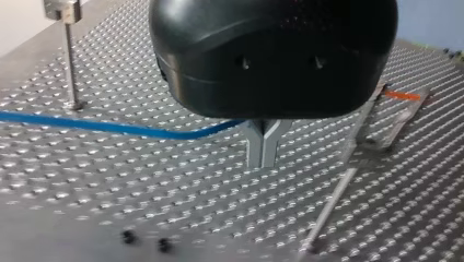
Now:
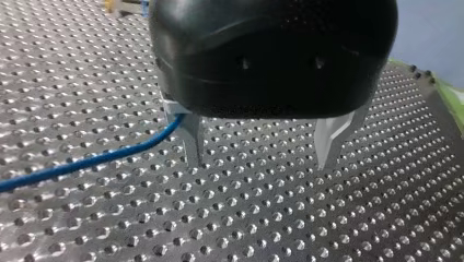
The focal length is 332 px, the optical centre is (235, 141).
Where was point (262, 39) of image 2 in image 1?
on the gripper
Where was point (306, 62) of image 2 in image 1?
on the gripper
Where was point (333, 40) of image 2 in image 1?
on the gripper
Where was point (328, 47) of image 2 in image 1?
on the gripper
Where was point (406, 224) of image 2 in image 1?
out of view
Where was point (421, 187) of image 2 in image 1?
out of view
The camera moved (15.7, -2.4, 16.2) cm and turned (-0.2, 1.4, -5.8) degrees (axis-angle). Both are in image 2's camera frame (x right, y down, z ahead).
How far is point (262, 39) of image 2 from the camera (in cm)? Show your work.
In image 1: it moves with the camera, so can't triangulate
Depth ≈ 7.4 cm
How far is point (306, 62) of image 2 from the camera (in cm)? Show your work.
In image 1: it moves with the camera, so can't triangulate
Depth ≈ 8.0 cm
